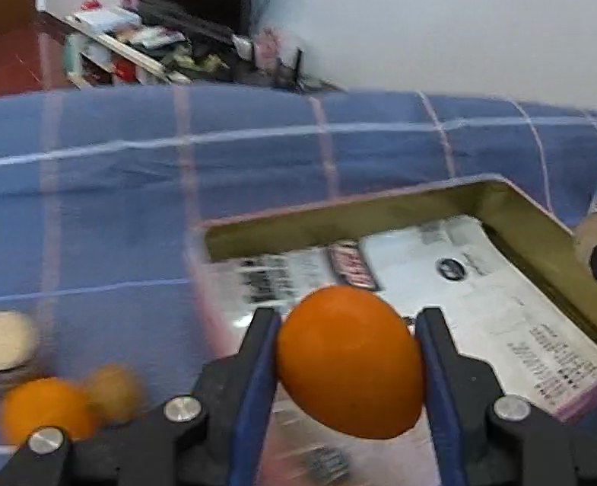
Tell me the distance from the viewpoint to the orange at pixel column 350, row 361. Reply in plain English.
It's 4.2 inches away.

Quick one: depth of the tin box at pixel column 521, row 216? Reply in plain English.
About 10.7 inches from the camera.

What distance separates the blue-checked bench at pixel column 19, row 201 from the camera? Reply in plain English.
9.7 inches, roughly.

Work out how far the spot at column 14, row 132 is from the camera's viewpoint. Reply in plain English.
Maybe 10.0 inches.

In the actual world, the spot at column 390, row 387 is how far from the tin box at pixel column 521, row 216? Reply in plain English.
The distance is about 8.3 inches.

